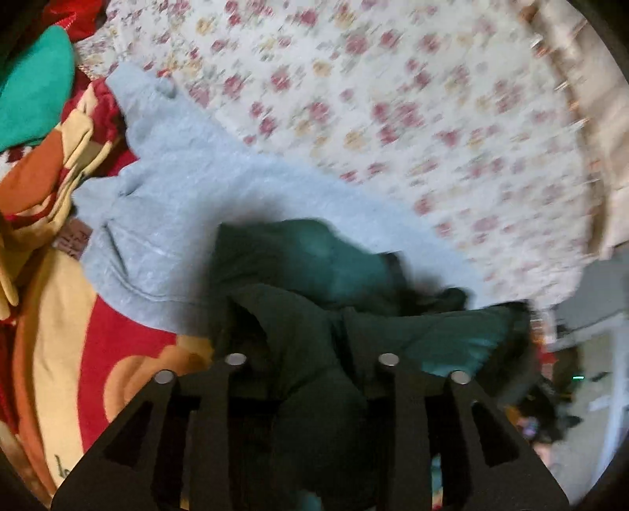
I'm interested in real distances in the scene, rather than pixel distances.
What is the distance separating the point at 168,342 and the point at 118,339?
0.045 meters

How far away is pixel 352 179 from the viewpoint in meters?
0.293

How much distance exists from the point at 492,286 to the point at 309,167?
470mm

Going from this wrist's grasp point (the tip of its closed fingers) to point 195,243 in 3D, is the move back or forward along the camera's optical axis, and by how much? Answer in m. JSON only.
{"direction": "forward", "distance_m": 0.062}

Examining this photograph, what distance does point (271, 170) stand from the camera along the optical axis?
238 millimetres

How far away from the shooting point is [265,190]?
0.234 metres

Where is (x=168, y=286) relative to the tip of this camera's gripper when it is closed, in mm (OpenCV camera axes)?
(-112, -12, 36)

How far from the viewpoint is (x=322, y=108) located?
252mm

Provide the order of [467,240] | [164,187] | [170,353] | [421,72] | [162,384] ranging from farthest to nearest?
1. [467,240]
2. [421,72]
3. [164,187]
4. [170,353]
5. [162,384]

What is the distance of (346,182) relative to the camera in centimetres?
29.3

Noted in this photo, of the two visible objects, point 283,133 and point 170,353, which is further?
point 283,133

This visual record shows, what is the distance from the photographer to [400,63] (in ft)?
0.726

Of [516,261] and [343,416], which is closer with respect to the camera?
[343,416]

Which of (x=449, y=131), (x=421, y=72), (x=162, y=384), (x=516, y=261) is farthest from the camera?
(x=516, y=261)

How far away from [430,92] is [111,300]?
1.380ft

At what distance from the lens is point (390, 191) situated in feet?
1.008

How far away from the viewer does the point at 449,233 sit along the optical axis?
351mm

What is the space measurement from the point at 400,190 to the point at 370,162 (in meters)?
0.059

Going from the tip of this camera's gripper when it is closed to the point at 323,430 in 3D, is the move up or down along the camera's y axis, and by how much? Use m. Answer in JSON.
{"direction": "down", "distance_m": 0.020}

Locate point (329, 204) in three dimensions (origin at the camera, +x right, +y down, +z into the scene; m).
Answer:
(0.020, -0.062, 0.275)

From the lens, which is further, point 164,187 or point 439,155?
point 439,155

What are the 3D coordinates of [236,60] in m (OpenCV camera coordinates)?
(-0.089, -0.235, 0.207)

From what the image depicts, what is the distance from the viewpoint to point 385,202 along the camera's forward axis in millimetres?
312

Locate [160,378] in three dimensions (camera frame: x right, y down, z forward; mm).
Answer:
(-53, 43, 66)

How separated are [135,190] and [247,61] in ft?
0.639

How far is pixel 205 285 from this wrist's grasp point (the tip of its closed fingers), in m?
0.102

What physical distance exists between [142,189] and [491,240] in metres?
0.548
